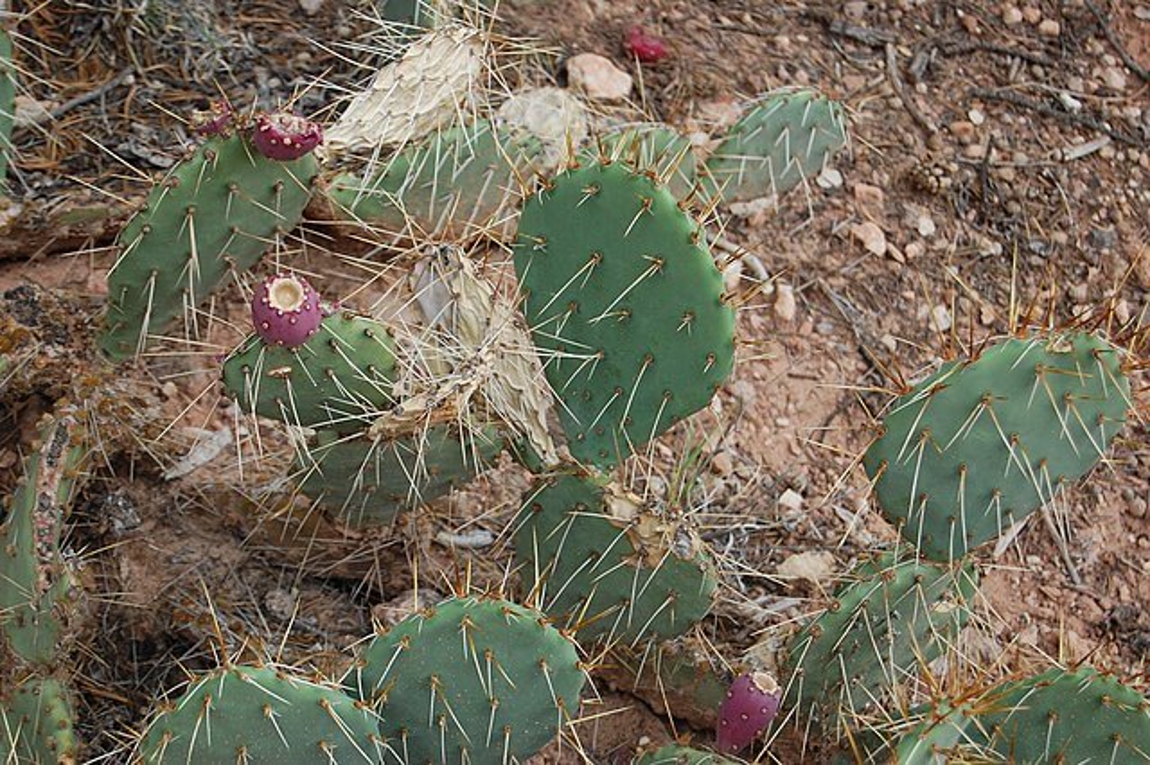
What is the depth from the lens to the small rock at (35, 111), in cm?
278.0
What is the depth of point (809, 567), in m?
2.56
